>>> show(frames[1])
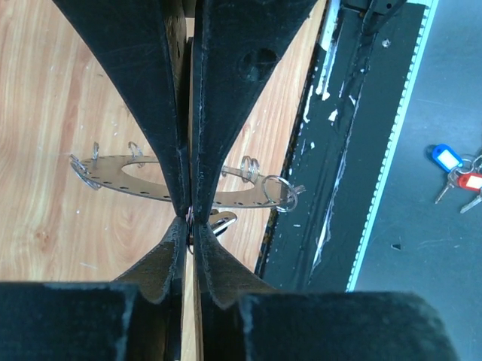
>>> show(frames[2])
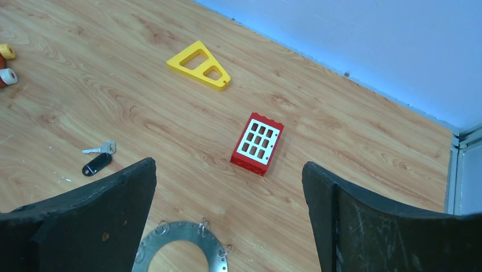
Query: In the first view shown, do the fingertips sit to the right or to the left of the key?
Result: left
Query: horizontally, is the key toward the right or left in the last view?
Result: left
